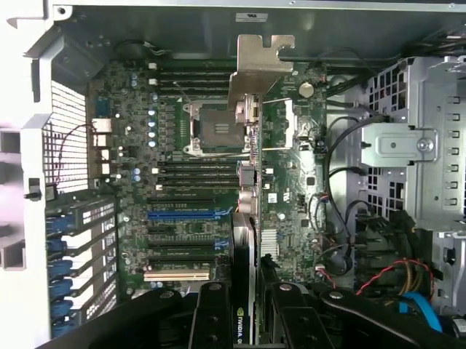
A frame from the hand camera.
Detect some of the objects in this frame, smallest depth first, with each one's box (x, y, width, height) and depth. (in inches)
blue cable: [399, 292, 44, 40], 9.7 in
black cable: [323, 116, 66, 127], 13.0 in
black cable: [114, 39, 54, 17], 13.9 in
green computer motherboard: [90, 61, 236, 236], 15.1 in
black cable: [326, 100, 31, 8], 15.6 in
black cable: [329, 167, 38, 11], 15.9 in

